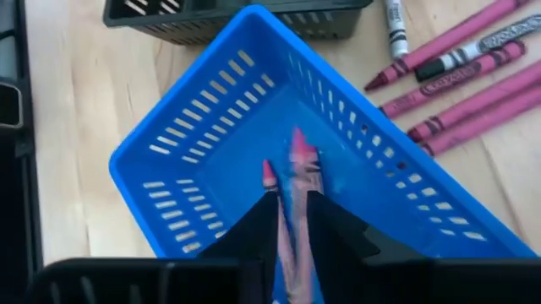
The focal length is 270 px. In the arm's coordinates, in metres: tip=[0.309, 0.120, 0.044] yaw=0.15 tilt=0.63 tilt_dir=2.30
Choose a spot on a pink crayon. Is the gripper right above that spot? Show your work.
Pink crayon: at (505, 110)
Going straight down, the gripper lands at: (321, 199)
Offset right in the image ≈ 0.088 m
Offset up in the image ≈ 0.042 m
Image right, in the arm's axes = (cos(yaw), sin(yaw)) = (cos(0.15), sin(0.15)) = (0.989, 0.149)
Image up, in the arm's axes = (-sin(yaw), cos(yaw)) = (-0.149, 0.989)
Move = offset right × image right + offset up × image up = 0.088 × (0.989, 0.149) + 0.042 × (-0.149, 0.989) = (0.081, 0.055) m
Goal = tip + move = (0.309, 0.120) + (0.081, 0.055) = (0.390, 0.175) m
Distance to move = √(0.081² + 0.055²) = 0.098 m
Lined up (within 0.02 m)? 0.098 ≥ 0.02, so no
